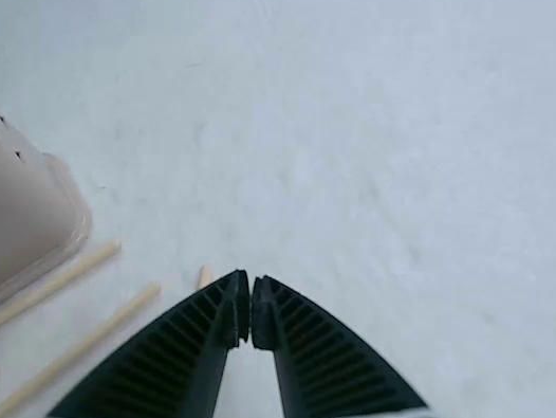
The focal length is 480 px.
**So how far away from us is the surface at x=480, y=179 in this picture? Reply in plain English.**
From the viewpoint of this photo, the surface at x=480, y=179 is 22.3 cm away.

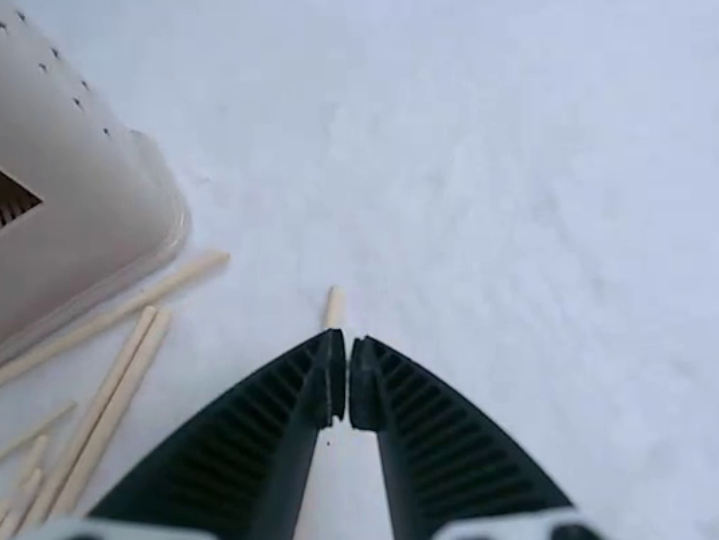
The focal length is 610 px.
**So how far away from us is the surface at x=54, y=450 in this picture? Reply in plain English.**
From the viewpoint of this photo, the surface at x=54, y=450 is 23.2 cm away.

